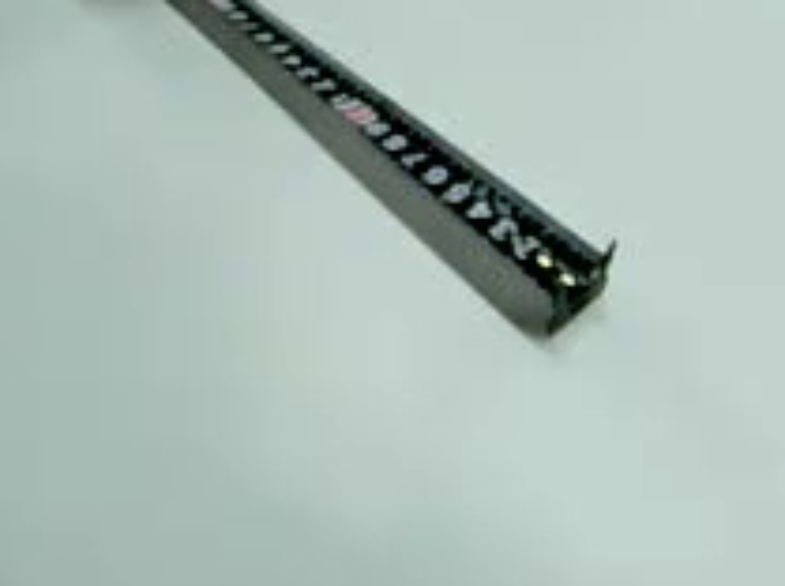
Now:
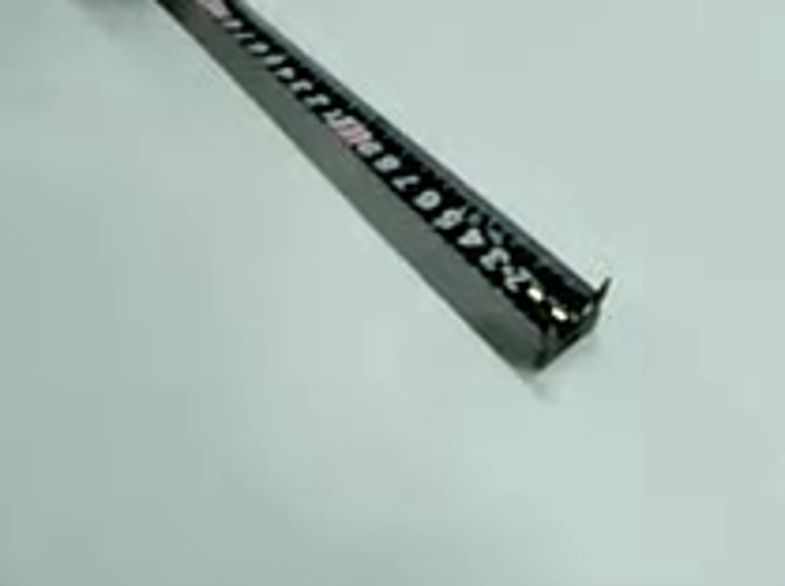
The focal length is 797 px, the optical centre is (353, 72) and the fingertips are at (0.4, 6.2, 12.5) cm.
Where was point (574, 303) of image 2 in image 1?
[581, 268]
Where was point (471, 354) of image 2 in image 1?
[481, 325]
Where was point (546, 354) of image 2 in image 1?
[557, 320]
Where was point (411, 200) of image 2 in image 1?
[419, 177]
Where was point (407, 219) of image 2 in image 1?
[417, 196]
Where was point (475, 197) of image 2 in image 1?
[481, 171]
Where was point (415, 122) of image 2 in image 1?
[416, 103]
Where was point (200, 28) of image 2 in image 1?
[205, 21]
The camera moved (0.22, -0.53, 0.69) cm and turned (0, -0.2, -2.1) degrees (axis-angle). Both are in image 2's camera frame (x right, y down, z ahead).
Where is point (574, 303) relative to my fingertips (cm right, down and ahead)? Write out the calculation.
Same point in image 1: (581, 268)
Lens distortion: too large to triangulate
Depth ≈ 20.6 cm
Right of the camera ≈ 6.0 cm
Down from the camera ≈ 6.3 cm
Offset = (right, down, depth) − fingertips = (6.0, 6.3, 20.6) − (0.4, 6.2, 12.5) = (5.6, 0.1, 8.1) cm
Between the fingers? no
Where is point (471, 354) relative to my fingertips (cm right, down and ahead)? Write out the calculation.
Same point in image 1: (481, 325)
Lens distortion: too large to triangulate
Depth ≈ 21.1 cm
Right of the camera ≈ 3.3 cm
Down from the camera ≈ 7.9 cm
Offset = (right, down, depth) − fingertips = (3.3, 7.9, 21.1) − (0.4, 6.2, 12.5) = (2.9, 1.7, 8.6) cm
Between the fingers? no
